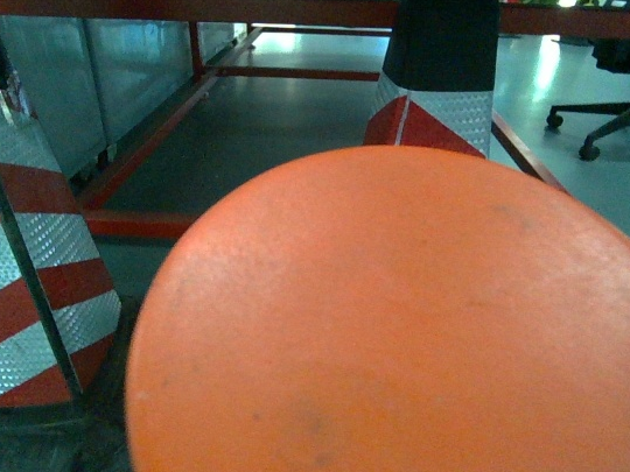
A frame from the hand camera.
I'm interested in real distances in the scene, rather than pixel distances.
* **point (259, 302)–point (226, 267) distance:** 0.4 inches
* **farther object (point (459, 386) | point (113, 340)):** point (113, 340)
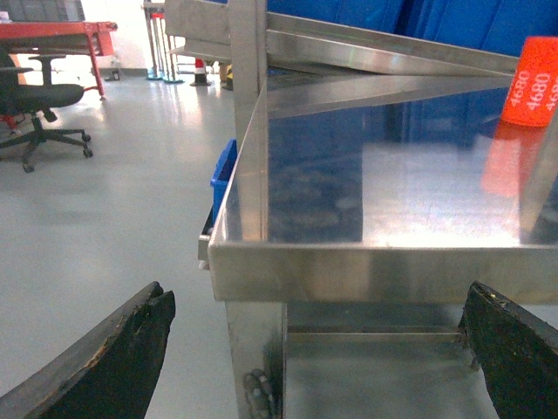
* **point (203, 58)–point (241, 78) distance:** 3.9 inches
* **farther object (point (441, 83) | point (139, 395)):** point (441, 83)
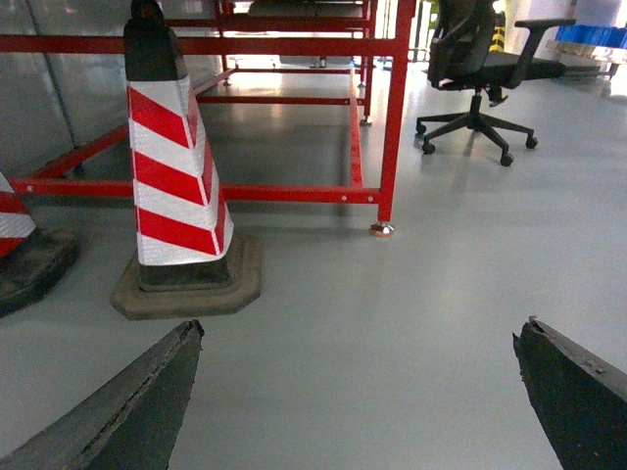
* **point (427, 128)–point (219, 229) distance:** 68.2 inches
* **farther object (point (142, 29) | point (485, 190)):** point (485, 190)
